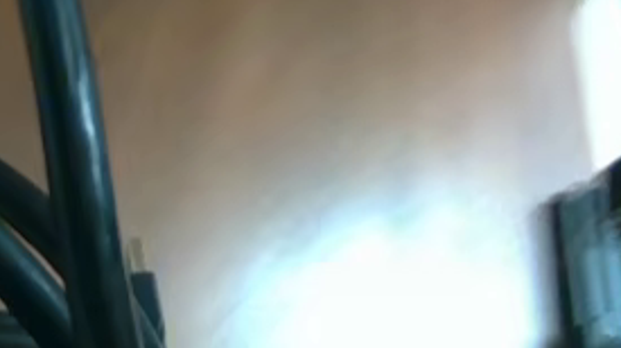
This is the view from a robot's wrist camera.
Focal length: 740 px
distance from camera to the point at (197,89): 44 cm
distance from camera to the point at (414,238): 46 cm
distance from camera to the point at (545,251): 51 cm
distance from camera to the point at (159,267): 36 cm
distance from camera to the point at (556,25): 65 cm
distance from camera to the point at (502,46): 60 cm
